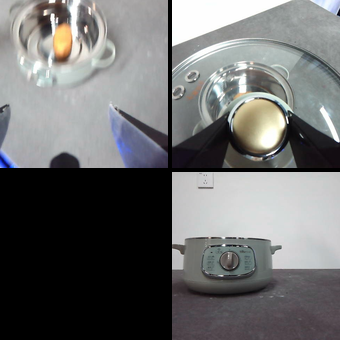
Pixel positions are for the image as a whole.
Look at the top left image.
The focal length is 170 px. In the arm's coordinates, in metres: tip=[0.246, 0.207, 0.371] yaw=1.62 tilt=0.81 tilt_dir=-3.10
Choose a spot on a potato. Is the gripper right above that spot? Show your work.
Potato: pixel (62, 42)
Going straight down, the gripper lands at: (59, 142)
Gap right in the image ≈ 0.004 m
Gap up in the image ≈ 0.236 m
Image right, in the arm's axes = (cos(yaw), sin(yaw)) = (cos(1.62), sin(1.62)) = (-0.049, 0.999)
Image up, in the arm's axes = (-sin(yaw), cos(yaw)) = (-0.999, -0.049)
Move = gap right × image right + gap up × image up = 0.004 × (-0.049, 0.999) + 0.236 × (-0.999, -0.049) = (-0.236, -0.008) m
New position = tip + move = (0.246, 0.207) + (-0.236, -0.008) = (0.010, 0.199) m
Distance to move = √((-0.236)² + (-0.008)²) = 0.236 m
Lined up (within 0.02 m)? 0.236 ≥ 0.02, so no
